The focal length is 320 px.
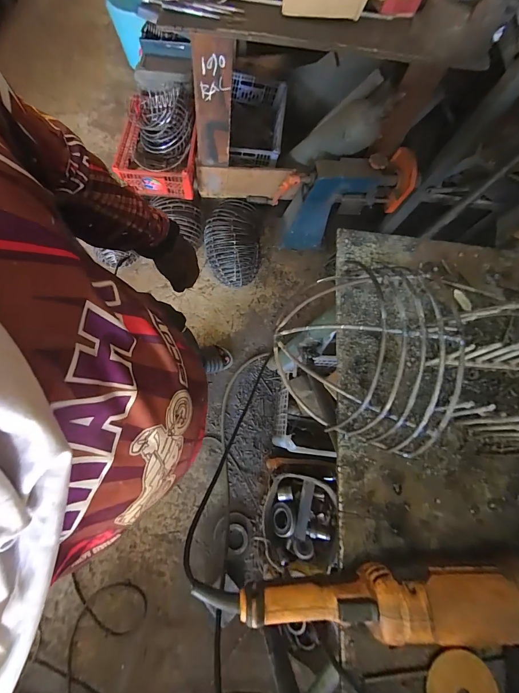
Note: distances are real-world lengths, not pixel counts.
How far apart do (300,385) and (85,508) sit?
961 mm

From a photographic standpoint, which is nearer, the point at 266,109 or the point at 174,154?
the point at 174,154

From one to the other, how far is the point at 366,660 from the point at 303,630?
0.836 meters

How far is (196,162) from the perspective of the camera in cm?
119.1

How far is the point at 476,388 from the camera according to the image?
0.489m

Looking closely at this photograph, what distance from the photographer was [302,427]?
3.758ft

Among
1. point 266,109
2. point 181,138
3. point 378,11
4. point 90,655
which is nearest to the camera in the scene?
point 378,11

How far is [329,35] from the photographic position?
0.774m

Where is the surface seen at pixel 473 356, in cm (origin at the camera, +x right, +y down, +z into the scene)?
(25.5, 0.5, 42.5)

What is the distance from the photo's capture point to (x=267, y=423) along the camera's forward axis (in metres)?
1.276

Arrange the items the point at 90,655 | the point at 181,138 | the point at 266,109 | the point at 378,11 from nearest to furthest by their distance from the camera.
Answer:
the point at 378,11 → the point at 90,655 → the point at 181,138 → the point at 266,109

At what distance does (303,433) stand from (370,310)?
0.733 m

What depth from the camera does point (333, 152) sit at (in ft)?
3.814

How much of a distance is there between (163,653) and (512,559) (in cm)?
115.4

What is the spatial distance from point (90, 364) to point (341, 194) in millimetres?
1241

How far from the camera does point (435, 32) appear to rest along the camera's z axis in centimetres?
84.5

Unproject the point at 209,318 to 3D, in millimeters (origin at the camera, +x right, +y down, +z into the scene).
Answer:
(-221, -133, 1343)

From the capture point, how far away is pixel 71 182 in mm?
304

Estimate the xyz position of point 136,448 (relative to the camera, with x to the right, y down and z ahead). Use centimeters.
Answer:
(-10.3, 8.0, 27.2)

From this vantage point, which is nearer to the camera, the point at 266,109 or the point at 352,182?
the point at 352,182

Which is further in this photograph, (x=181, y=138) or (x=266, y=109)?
(x=266, y=109)

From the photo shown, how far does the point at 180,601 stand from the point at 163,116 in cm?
171.6

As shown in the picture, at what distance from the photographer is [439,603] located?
1.195 ft
